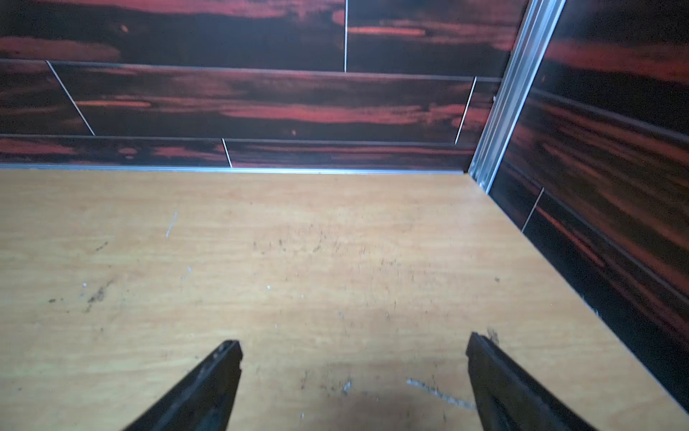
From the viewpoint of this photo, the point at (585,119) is 30.6 centimetres away.
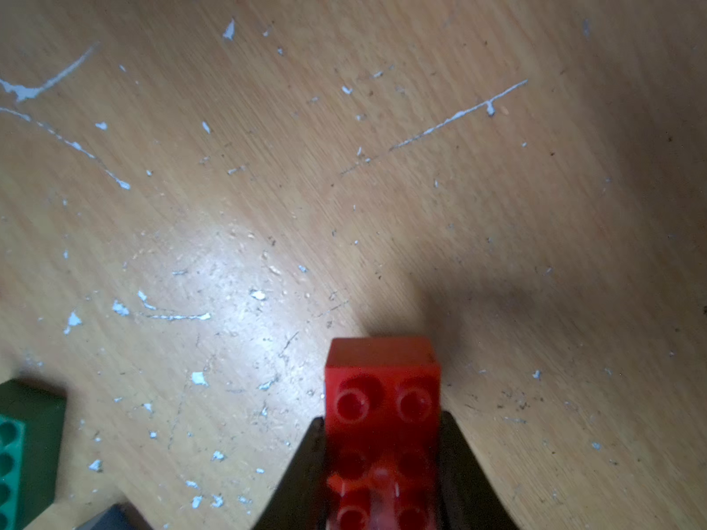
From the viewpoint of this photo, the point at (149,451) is 16.4 centimetres away.
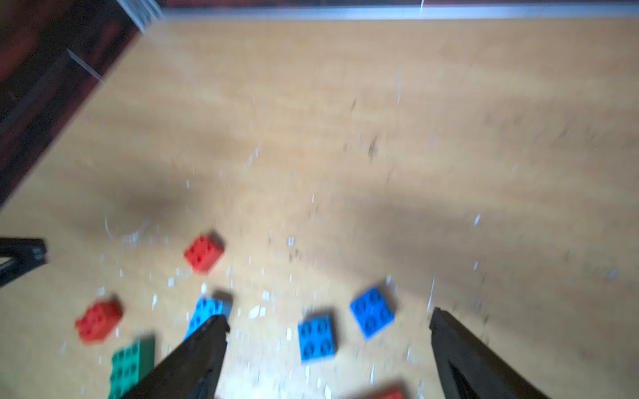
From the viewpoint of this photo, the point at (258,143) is 33.5 centimetres away.
